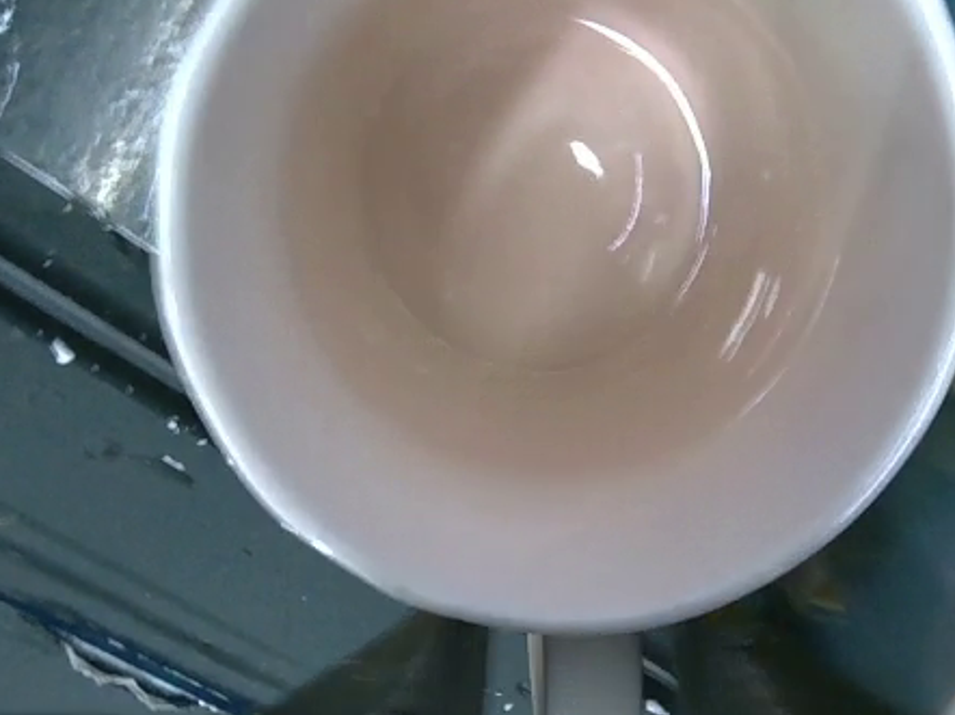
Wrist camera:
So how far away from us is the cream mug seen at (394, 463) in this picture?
The camera is 110 millimeters from the cream mug seen at (394, 463).

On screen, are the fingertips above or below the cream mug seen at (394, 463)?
The fingertips appear below the cream mug seen at (394, 463) in the picture.

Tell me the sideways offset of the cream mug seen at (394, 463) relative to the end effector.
My estimate is 24 millimeters left.

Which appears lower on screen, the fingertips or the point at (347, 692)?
The point at (347, 692) is lower in the image.

